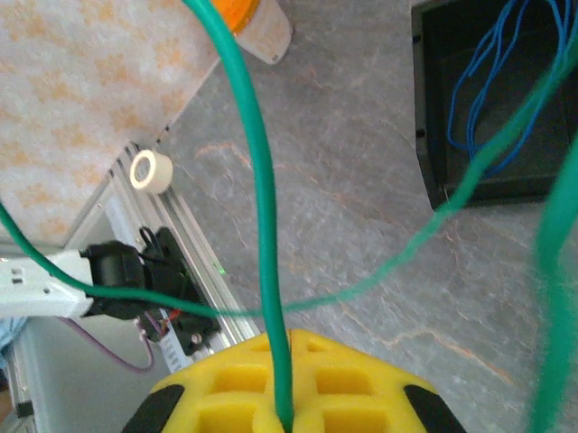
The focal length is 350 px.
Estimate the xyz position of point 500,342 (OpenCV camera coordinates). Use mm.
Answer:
(180, 111, 302)

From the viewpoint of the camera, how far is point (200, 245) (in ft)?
1.712

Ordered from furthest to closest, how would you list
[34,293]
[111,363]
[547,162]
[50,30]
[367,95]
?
[111,363], [50,30], [367,95], [34,293], [547,162]

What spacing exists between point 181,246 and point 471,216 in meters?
0.404

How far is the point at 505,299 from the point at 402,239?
10.5 cm

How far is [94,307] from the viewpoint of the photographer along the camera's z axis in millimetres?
388

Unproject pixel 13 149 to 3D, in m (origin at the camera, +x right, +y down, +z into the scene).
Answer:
(-0.456, -0.105, 0.570)

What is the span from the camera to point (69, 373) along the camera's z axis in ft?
2.126

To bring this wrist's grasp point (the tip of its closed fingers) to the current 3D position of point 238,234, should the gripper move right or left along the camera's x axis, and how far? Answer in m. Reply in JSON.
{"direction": "left", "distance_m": 0.074}

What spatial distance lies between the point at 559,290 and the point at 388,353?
0.159 metres

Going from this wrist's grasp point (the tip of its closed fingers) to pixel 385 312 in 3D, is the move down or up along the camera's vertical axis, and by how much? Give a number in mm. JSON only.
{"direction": "down", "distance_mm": 66}

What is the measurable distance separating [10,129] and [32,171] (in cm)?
9.0

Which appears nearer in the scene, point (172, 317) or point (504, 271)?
point (504, 271)

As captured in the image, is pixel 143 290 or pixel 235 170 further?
pixel 235 170

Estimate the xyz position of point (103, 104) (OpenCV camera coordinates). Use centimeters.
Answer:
(-32.3, -18.7, 59.7)

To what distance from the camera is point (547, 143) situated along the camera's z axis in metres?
0.308

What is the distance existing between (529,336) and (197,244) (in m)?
0.417

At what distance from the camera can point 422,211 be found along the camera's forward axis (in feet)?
1.172

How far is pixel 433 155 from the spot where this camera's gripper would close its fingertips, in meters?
0.259

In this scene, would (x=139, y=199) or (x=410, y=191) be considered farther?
(x=139, y=199)

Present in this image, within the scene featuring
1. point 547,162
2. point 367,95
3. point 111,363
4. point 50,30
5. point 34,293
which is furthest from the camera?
point 111,363

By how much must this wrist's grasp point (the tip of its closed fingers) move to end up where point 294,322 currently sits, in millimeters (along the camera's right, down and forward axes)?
(2, 93, 321)

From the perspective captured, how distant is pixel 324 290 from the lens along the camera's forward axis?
0.401m

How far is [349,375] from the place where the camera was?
0.071m

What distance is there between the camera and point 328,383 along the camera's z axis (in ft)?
0.236

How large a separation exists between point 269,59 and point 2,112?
1.343 feet

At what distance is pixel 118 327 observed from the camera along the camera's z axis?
590 mm
